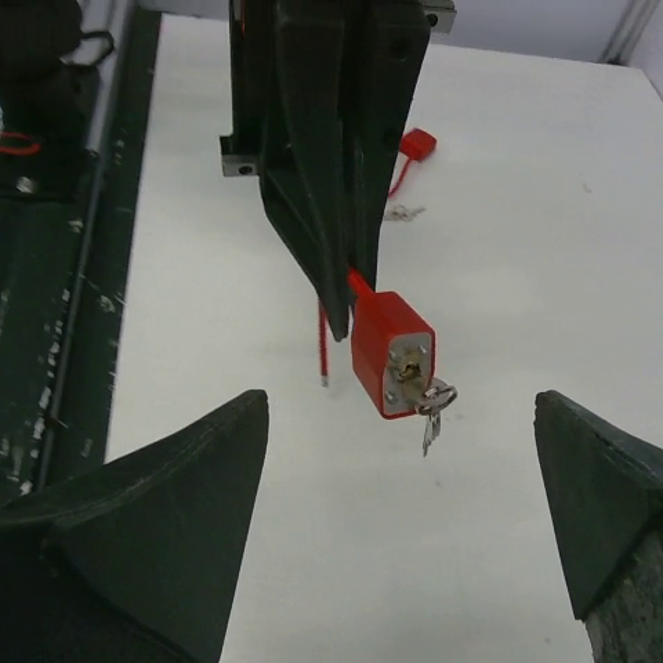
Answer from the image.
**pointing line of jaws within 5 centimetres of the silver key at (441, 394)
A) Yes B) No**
A)

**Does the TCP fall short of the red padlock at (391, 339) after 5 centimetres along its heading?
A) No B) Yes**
A)

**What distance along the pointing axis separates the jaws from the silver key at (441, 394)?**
14 millimetres

